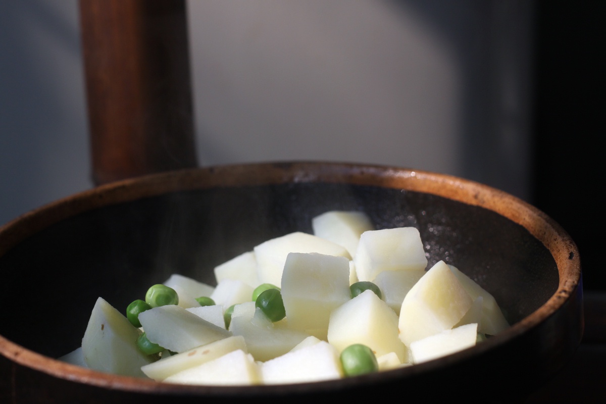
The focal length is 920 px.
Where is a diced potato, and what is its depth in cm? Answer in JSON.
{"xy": [193, 357], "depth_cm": 24.0}
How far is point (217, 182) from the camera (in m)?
0.340
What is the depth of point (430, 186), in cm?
32.0
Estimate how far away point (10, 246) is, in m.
0.277
